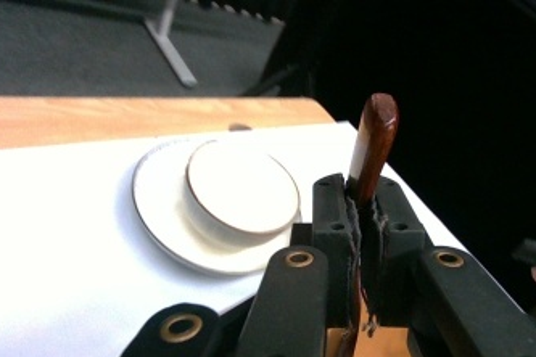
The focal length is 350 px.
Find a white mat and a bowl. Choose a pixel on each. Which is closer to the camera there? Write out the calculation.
White mat: pixel (52, 233), depth ≈ 28.5 cm
Bowl: pixel (237, 188), depth ≈ 32.9 cm
Compare the depths: 28.5 < 32.9
Answer: white mat
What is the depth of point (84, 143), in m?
0.360
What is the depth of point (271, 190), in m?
0.353
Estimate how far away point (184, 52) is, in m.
1.765
